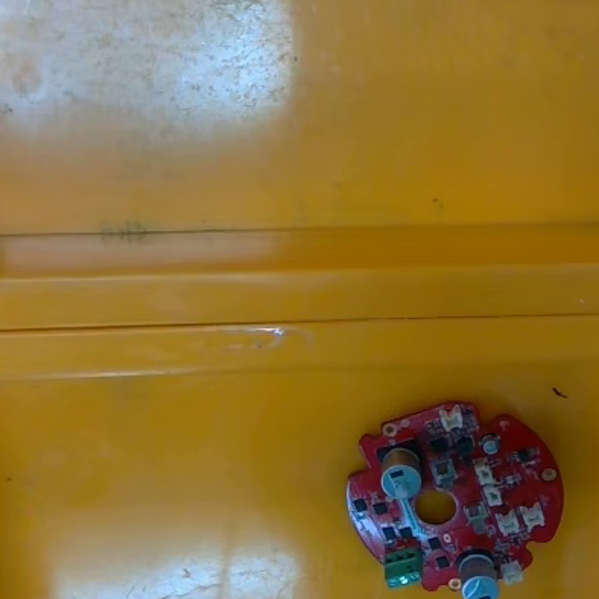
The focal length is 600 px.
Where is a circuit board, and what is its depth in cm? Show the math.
Location: (424, 497)
Opposite edges: (349, 508), (562, 482)
Span in the image = sqrt((562 - 349)^2 + (508 - 482)^2) = 215 px
Real span: about 9.2 cm
Distance from the camera = focal length * real span / span in the image = 600 * 9.2 / 215 = 25.7 cm
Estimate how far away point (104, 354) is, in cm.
17.3
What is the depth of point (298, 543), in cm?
26.9
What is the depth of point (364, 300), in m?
0.172
